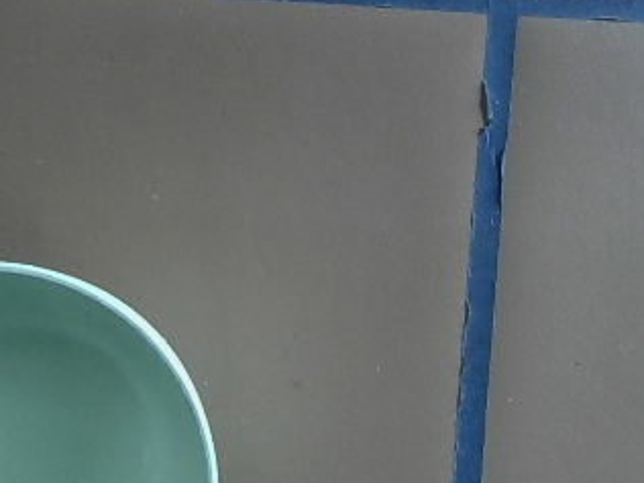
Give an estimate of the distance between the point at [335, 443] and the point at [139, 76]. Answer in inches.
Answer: Somewhere around 6 inches.
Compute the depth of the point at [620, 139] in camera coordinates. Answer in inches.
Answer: The camera is 13 inches from the point at [620, 139].
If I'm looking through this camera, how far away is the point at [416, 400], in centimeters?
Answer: That's 33 centimeters.
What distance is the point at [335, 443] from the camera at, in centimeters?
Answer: The point at [335, 443] sits about 33 centimeters away.
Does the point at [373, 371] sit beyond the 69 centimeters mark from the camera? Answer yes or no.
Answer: No.
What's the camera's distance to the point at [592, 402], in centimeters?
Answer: 33 centimeters from the camera.
